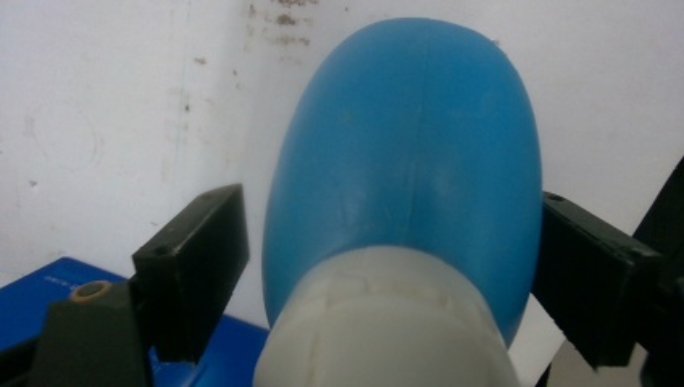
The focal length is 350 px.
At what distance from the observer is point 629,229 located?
0.212m

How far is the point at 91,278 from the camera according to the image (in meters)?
0.271

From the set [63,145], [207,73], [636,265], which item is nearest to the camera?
[636,265]

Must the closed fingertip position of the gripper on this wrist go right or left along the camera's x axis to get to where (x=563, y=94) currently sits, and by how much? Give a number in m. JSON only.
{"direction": "right", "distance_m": 0.114}

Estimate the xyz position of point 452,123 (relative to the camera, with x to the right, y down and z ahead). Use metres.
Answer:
(0.023, -0.014, 0.072)

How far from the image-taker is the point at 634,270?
0.216 feet

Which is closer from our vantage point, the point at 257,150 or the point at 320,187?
the point at 320,187

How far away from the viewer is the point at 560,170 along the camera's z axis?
0.206 metres

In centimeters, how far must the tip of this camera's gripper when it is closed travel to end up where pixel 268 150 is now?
13.4

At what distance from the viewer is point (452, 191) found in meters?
0.069

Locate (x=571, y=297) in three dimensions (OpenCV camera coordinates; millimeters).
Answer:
(53, 24, 79)

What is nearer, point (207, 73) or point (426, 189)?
point (426, 189)

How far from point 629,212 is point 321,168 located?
0.737 feet

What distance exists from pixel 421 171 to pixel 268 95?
170 millimetres

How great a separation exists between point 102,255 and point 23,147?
9.7 centimetres

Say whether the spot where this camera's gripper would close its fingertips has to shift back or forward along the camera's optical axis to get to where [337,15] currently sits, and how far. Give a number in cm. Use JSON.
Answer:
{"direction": "forward", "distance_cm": 8.5}

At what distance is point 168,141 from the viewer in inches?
9.36

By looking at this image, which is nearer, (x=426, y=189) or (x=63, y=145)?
(x=426, y=189)

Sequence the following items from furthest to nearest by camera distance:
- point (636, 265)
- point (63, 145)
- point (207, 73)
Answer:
point (63, 145) > point (207, 73) > point (636, 265)

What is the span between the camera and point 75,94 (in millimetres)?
238

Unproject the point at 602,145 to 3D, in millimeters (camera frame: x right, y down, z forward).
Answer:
(151, -27, 199)

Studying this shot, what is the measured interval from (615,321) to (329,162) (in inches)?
2.55

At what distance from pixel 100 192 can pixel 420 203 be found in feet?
0.897

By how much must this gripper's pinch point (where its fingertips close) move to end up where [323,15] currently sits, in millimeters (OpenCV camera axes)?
(-20, -108, 86)

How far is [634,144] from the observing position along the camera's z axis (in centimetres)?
19.6

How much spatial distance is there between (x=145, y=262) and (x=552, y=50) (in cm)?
21.4

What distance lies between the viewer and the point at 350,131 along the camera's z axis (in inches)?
2.83
